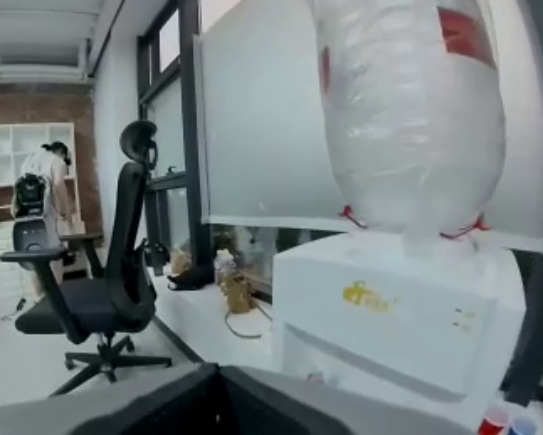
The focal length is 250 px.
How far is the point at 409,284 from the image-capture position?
24.1cm

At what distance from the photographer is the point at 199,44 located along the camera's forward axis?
152.5 cm

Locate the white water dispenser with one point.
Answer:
(411, 313)

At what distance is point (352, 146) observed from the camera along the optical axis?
12.97 inches

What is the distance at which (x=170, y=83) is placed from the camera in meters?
1.789

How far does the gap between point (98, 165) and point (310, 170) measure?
2.656 m

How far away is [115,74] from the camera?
1969 mm

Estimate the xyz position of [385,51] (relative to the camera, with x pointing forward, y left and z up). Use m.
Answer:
(0.266, -0.136, 0.188)

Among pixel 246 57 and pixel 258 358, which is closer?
pixel 258 358

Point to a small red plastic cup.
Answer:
[493,422]

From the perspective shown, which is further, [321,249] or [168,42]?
[168,42]

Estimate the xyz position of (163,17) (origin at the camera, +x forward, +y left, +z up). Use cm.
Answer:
(183.8, 85.3, 182.2)

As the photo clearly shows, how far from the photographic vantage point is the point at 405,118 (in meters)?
0.270

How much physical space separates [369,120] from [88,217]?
10.484ft

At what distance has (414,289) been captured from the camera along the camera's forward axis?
0.237 m

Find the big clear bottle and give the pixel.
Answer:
(404, 69)

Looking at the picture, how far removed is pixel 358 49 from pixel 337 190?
2.424 feet

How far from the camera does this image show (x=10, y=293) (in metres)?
1.615

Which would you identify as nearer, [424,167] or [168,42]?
[424,167]

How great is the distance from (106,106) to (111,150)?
48.9 cm
